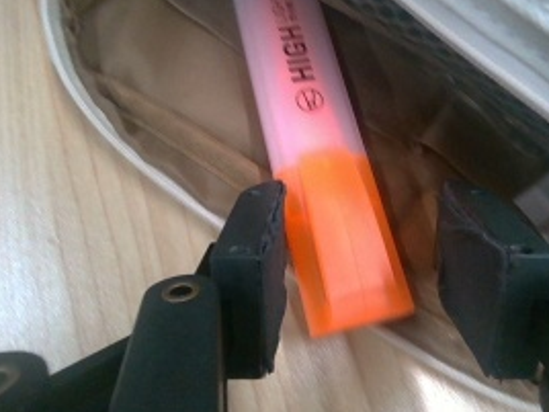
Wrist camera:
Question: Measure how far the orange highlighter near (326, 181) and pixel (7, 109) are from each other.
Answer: ~4.0 inches

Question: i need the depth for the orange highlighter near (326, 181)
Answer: Looks like 3.6 inches.

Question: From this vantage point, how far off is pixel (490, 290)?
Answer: The camera is 2.8 inches from pixel (490, 290).

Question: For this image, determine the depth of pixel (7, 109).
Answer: About 5.4 inches.

